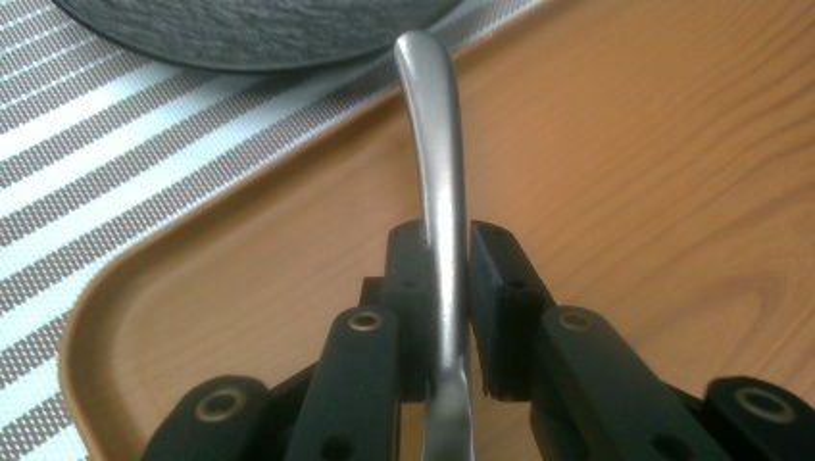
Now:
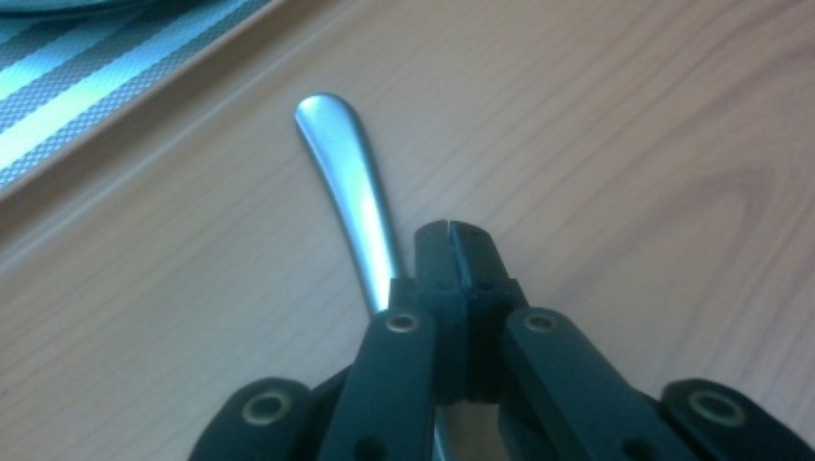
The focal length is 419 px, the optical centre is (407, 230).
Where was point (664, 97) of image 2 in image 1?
[708, 204]
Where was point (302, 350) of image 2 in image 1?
hidden
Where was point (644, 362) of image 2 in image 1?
hidden
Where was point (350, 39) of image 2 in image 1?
[463, 116]
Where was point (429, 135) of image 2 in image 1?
[520, 208]
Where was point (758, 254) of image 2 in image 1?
[765, 345]
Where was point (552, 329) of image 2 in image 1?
on the gripper
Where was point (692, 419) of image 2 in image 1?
on the gripper
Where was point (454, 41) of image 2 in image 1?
[546, 130]
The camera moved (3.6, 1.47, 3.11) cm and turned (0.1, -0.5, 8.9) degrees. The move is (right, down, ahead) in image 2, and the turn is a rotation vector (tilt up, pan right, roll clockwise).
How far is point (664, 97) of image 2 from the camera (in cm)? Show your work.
Match in image 1: (708, 204)
Lens distortion: small
Without the rotation = (708, 204) rotated by (-0.1, 0.5, -8.9) degrees = (706, 158)
Shift in y = 158 - 97 = 61 px
Pixels from centre = 158 - 230 = -72 px
Depth = (focal length × move down - pixels from centre × move ahead) / shift = (419 × 1.47 - (-72) × 3.11) / 61 = (615.93 - (-223.92)) / 61 = 839.85 / 61 = 13.8 cm
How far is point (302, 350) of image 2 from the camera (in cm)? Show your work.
Match in image 1: hidden, so can't triangulate
Depth ≈ 10.9 cm
